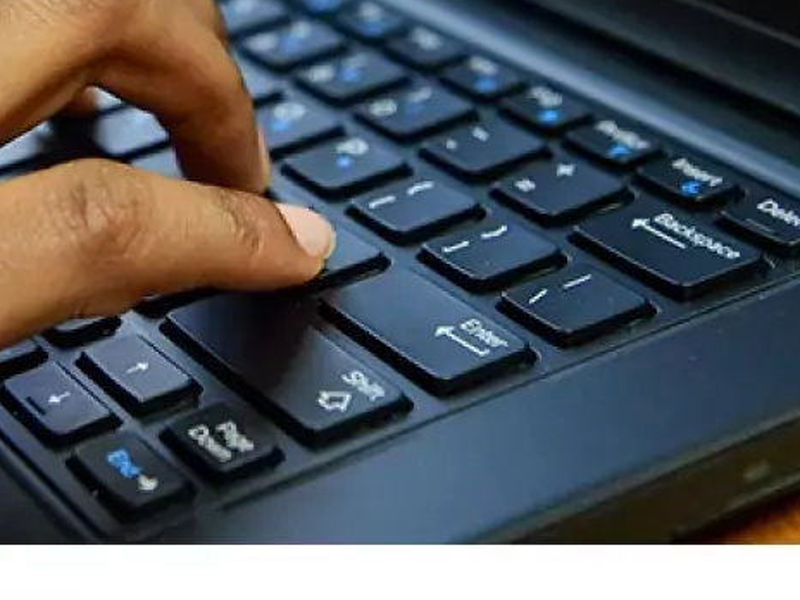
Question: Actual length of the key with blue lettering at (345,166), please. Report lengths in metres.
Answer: 0.017 m

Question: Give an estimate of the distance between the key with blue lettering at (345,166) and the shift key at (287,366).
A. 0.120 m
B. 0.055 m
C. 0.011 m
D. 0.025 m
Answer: B

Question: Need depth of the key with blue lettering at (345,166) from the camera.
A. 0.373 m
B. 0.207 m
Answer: A

